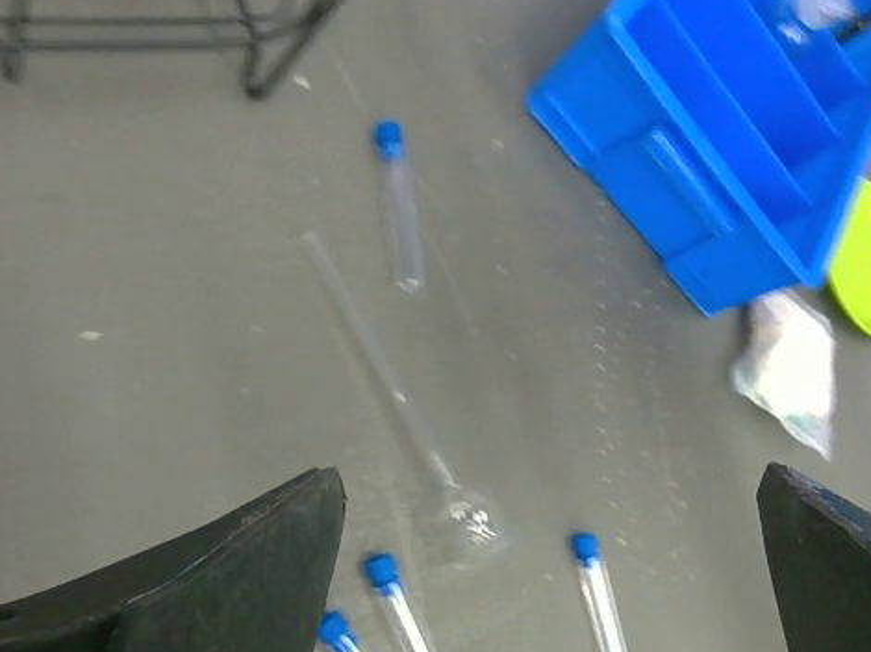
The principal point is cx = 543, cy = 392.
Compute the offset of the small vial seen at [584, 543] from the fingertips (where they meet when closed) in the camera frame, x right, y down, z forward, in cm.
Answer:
(2.1, 6.2, 23.9)
